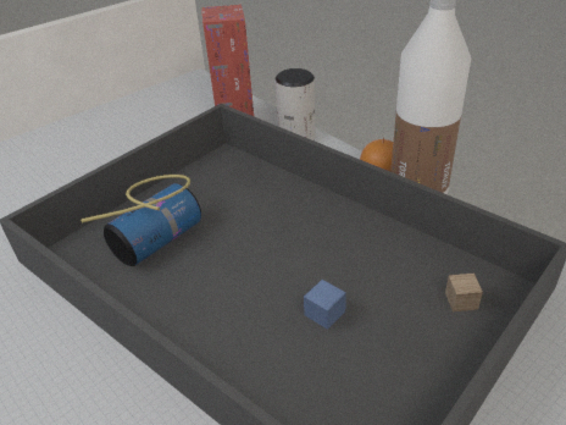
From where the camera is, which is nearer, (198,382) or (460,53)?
(198,382)

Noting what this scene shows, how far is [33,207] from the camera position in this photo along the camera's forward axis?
75.9 centimetres

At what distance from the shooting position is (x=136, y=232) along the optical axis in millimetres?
727

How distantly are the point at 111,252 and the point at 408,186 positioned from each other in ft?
1.39

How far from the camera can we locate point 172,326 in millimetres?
673

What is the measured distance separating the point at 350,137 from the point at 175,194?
153.6 centimetres

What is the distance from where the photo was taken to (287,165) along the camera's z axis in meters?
0.92

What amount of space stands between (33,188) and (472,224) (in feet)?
2.26

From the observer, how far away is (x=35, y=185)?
0.93 meters

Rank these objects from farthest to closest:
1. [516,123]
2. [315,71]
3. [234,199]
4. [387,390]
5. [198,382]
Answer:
1. [315,71]
2. [516,123]
3. [234,199]
4. [387,390]
5. [198,382]

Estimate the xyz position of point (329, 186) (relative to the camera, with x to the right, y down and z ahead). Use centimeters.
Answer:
(7.5, -4.1, 86.9)

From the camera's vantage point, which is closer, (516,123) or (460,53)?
(460,53)

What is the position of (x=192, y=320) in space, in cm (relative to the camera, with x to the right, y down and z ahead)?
(-11.0, 13.2, 67.9)

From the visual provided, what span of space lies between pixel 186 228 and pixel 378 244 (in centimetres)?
27.2

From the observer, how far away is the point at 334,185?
2.822 ft

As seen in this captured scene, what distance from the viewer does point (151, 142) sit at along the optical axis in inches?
34.39

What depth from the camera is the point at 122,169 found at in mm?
847
